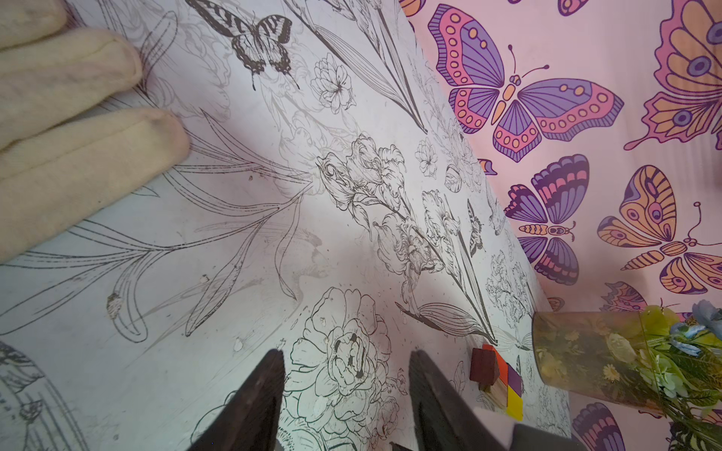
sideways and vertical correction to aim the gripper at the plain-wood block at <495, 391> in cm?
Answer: 20.6 right, 27.2 down
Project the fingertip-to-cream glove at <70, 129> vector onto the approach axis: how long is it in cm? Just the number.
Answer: 6.2
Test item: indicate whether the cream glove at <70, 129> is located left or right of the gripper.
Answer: left
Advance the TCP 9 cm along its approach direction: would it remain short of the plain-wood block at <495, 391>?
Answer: yes
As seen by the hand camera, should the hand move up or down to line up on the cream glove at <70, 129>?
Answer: up
